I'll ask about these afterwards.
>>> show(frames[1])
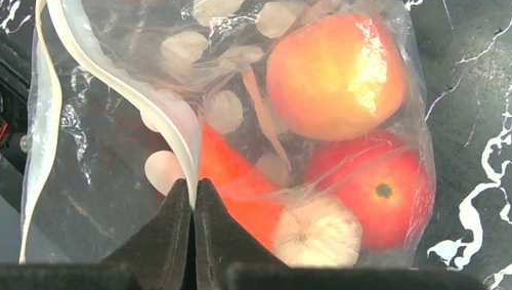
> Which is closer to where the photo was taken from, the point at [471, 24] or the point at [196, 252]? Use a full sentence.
Comparing how far the point at [471, 24] and the point at [196, 252] are from the camera, the nearer is the point at [196, 252].
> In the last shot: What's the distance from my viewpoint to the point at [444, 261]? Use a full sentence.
The depth of the point at [444, 261] is 12.8 inches.
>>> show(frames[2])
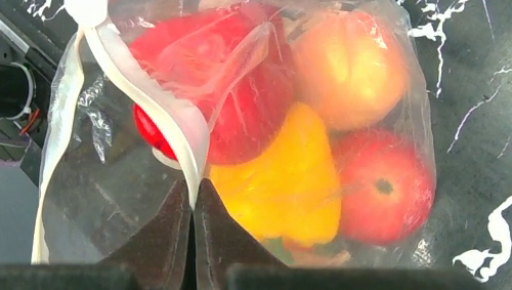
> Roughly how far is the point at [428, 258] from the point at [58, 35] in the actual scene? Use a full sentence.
The direct distance between the point at [428, 258] and the point at [58, 35] works out to 16.6 inches.
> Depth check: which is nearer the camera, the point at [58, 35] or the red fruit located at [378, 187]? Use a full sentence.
Between the point at [58, 35] and the red fruit located at [378, 187], the one closer to the camera is the red fruit located at [378, 187].
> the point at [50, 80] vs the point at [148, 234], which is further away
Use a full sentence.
Depth comparison of the point at [50, 80] and the point at [148, 234]: the farther is the point at [50, 80].
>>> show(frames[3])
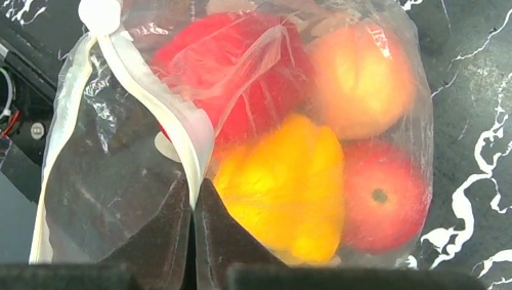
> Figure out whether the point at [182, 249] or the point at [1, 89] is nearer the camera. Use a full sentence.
Of the point at [1, 89] and the point at [182, 249], the lower depth value goes to the point at [182, 249].
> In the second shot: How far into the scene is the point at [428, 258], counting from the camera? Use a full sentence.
Measured from the camera, the point at [428, 258] is 13.3 inches away.
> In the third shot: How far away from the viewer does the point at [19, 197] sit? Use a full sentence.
The camera is separated from the point at [19, 197] by 19.2 inches.
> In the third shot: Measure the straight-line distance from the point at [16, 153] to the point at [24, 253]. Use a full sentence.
A straight line from the point at [16, 153] to the point at [24, 253] would be 4.6 inches long.
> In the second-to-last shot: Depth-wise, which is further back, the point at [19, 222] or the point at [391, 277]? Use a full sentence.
Between the point at [19, 222] and the point at [391, 277], the object deeper in the scene is the point at [19, 222].
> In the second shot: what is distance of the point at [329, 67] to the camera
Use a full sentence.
Measured from the camera, the point at [329, 67] is 8.9 inches away.
